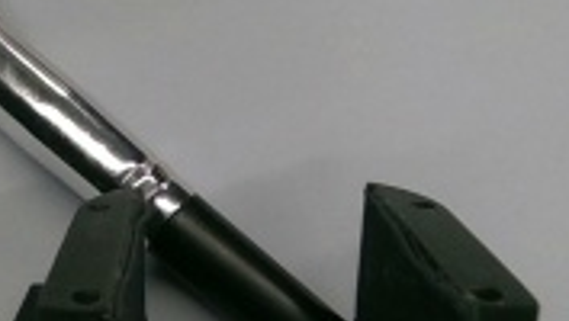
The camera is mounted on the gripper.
Input: Estimate the camera's range to the surface at (451, 239). [inches]
Output: Around 3.3 in
Input: In this picture, how far from the camera is the surface at (297, 33)? [inches]
Output: Around 5.4 in
Input: Checking: how far is the surface at (281, 24) from my camera right now? [inches]
Output: Around 5.4 in
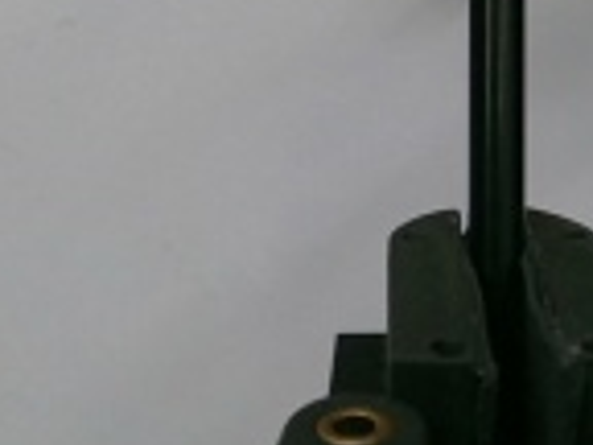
Input: Estimate the camera's range to the surface at (302, 125). [inches]
Output: Around 11.5 in
Input: In this picture, how far from the camera is the surface at (319, 282)? [inches]
Output: Around 9.7 in
Input: Checking: how far is the surface at (455, 393) from my camera right now? [inches]
Output: Around 2.9 in
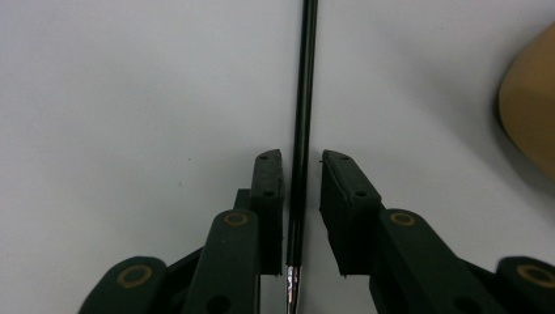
Input: Estimate the camera's range to the surface at (140, 88). [inches]
Output: Around 4.3 in
Input: In this picture, how far from the camera is the surface at (539, 238)? [inches]
Output: Around 4.6 in
Input: Checking: how far is the surface at (350, 148) from my camera right now? [inches]
Output: Around 4.4 in
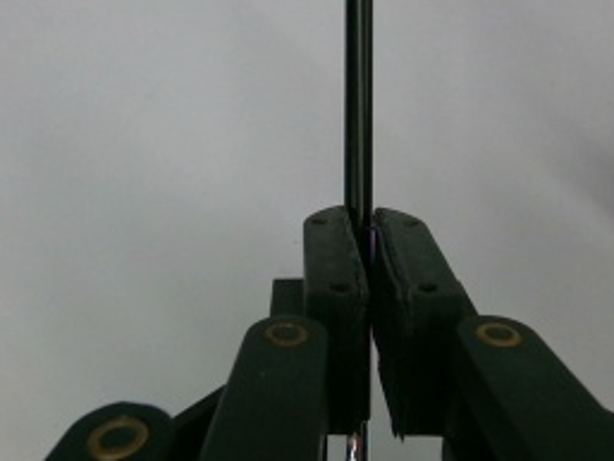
Input: Estimate the camera's range to the surface at (134, 328). [inches]
Output: Around 6.6 in
Input: In this picture, how far from the camera is the surface at (15, 235)? [inches]
Output: Around 6.9 in
Input: Checking: how far is the surface at (56, 127) from my camera right now? [inches]
Output: Around 7.1 in
